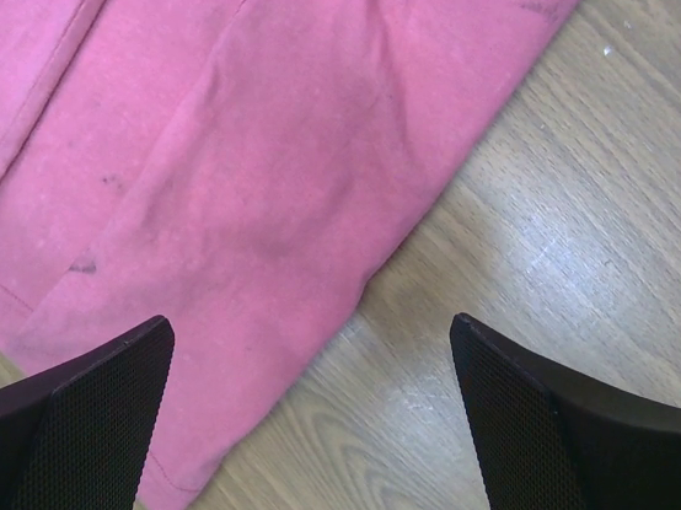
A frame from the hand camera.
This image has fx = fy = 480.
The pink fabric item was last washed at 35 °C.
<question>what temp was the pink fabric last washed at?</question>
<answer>35 °C</answer>
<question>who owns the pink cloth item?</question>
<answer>can't tell from the photo</answer>
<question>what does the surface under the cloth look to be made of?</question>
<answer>It looks like wood or a wood-grain laminate.</answer>
<question>Camera-wise, the spot at pixel <493, 352> or the shirt located at <252, 149>, which is closer?</question>
<answer>The spot at pixel <493, 352>.</answer>
<question>Assess if the spot at pixel <553, 505> is at a larger distance from the camera than the spot at pixel <679, 237>. Reply YES or NO.</question>
<answer>NO.</answer>
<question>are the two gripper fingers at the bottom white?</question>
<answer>no, they're black</answer>
